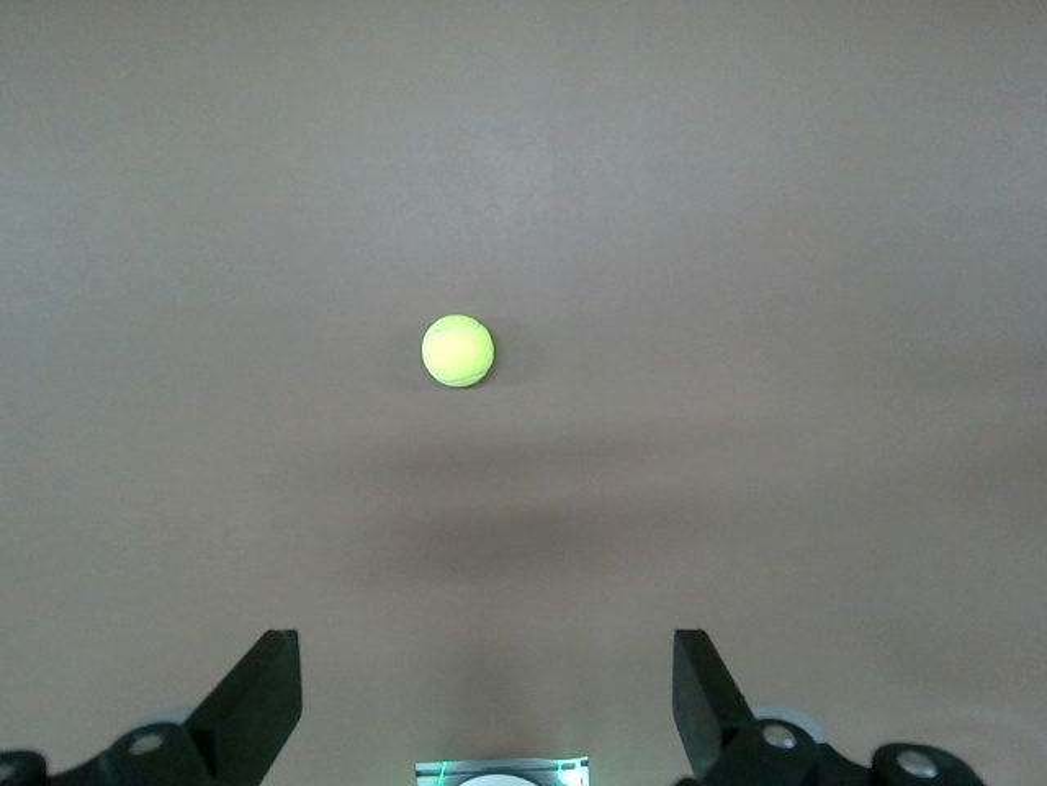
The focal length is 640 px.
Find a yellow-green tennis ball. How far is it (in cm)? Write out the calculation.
Position in the image: (455, 344)
Opposite edges: (458, 315), (458, 387)
Size in pixels = 387 - 315 = 72 px
True size ≈ 6.6 cm
Distance from the camera = focal length * true size / size in pixels = 640 * 6.6 / 72 = 58.7 cm
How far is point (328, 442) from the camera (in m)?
0.633
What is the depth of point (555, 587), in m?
0.661
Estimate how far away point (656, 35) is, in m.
0.559
